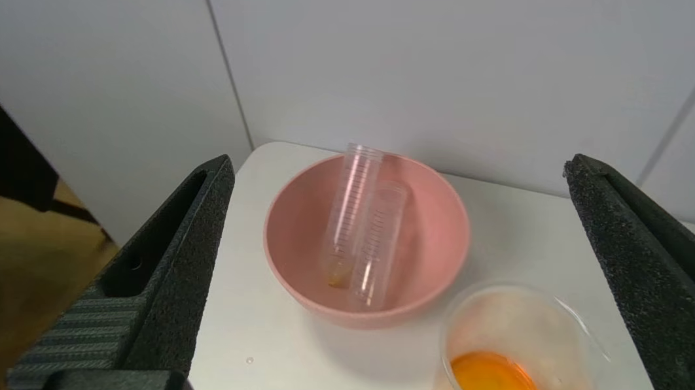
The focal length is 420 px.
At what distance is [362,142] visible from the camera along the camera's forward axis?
1.479 feet

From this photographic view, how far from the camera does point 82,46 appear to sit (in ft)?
1.539

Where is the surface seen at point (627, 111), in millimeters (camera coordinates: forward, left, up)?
(327, -226, 68)

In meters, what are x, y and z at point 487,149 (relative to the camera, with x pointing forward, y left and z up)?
(0.405, -0.137, 0.044)

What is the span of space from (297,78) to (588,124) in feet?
0.874

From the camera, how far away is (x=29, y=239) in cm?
145.2

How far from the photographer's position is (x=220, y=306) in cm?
36.8

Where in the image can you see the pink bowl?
[435, 237]

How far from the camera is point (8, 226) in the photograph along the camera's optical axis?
150.5cm

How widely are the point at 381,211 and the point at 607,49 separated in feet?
0.706

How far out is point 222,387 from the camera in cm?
32.3

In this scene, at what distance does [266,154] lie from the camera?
48.6 cm

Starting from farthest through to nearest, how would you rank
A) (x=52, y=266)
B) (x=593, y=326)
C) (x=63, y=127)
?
(x=52, y=266)
(x=63, y=127)
(x=593, y=326)

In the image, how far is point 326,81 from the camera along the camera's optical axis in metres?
0.402

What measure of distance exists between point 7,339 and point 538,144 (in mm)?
1456

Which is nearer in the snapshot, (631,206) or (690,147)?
(631,206)

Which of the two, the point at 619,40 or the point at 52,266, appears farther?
the point at 52,266

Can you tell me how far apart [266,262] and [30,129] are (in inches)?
19.51
